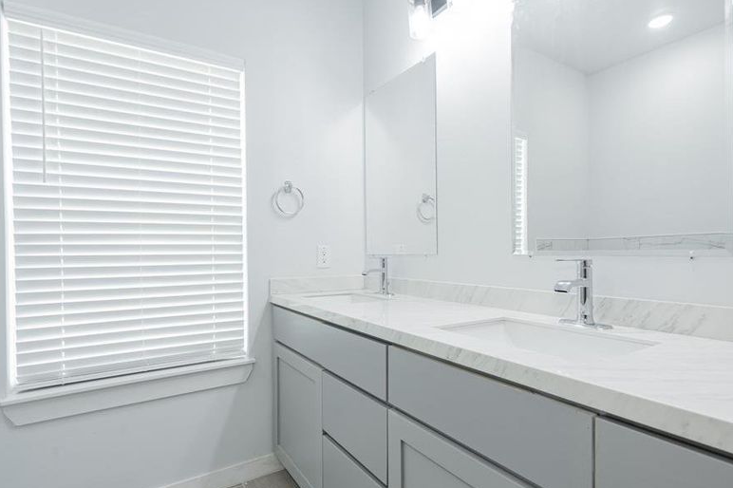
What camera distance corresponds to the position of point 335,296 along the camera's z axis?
77.3 inches

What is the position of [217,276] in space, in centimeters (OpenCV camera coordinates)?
(-67, 15, 183)

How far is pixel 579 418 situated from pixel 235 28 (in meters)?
2.03

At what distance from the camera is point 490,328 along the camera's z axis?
1.25m

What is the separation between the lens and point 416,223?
1870mm

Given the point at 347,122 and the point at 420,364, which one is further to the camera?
the point at 347,122

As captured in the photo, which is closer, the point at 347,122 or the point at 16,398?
the point at 16,398

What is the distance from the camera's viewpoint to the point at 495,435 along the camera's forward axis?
0.77 meters

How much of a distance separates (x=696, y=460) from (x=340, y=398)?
3.31 feet

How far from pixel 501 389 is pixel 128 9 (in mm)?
1949

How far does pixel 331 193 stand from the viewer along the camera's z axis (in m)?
2.12

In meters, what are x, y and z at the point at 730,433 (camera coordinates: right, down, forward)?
(0.44, 0.23, 0.46)

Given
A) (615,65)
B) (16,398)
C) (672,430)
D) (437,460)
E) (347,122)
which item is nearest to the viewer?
(672,430)

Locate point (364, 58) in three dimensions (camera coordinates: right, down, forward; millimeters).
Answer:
(-10, -1028, 2238)

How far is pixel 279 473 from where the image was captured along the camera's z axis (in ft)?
6.25

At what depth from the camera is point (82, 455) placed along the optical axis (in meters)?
1.55

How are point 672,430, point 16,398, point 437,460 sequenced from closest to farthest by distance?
point 672,430 → point 437,460 → point 16,398

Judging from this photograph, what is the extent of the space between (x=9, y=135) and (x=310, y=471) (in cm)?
166

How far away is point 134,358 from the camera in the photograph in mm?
1655

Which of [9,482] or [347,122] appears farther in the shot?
[347,122]

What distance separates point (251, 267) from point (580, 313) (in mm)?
1399

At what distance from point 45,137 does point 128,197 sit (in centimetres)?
33

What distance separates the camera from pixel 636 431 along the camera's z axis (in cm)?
55
